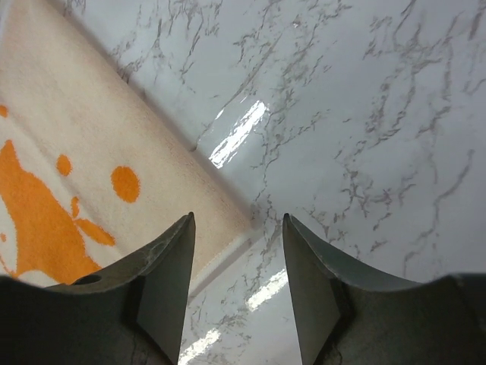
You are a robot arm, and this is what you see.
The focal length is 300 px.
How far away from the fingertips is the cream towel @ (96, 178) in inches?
5.3 in
